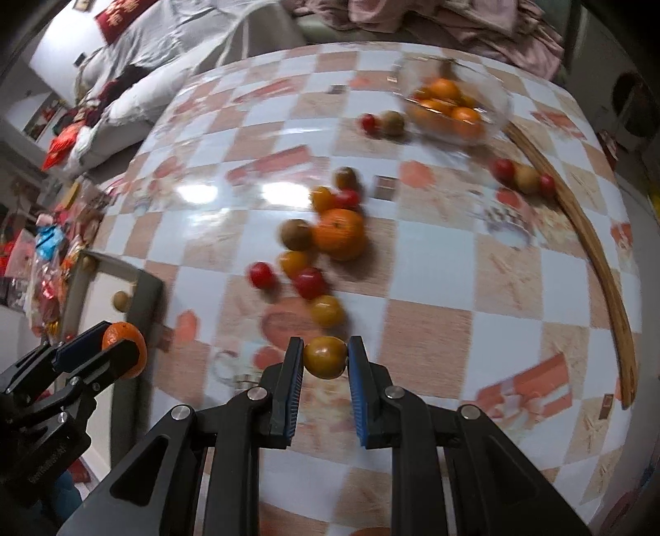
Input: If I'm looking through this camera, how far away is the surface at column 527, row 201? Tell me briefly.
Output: About 6.6 inches.
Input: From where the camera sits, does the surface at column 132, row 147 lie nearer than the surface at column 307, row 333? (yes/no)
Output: no
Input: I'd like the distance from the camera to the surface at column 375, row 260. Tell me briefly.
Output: The depth is 7.3 inches.
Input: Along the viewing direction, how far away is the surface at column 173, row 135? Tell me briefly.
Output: I'd say 12.3 inches.
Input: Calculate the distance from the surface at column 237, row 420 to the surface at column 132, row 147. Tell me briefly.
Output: About 86.6 inches apart.
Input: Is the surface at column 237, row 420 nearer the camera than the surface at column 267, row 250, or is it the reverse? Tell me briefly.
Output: It's the surface at column 237, row 420.
